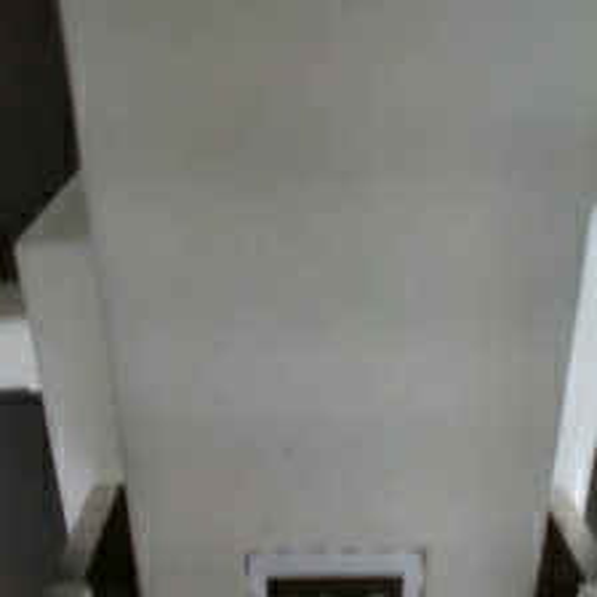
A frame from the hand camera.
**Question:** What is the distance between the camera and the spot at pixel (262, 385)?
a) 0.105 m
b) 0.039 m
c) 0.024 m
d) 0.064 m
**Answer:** d

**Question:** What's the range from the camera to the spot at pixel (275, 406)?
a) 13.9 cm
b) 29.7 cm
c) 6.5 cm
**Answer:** c

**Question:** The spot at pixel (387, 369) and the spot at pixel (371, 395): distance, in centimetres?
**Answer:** 0.3 cm

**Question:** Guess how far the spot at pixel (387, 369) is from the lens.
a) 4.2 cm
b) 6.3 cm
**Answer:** b

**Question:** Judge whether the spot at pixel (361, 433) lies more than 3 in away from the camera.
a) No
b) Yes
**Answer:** a

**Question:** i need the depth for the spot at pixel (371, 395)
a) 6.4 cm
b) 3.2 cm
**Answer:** a

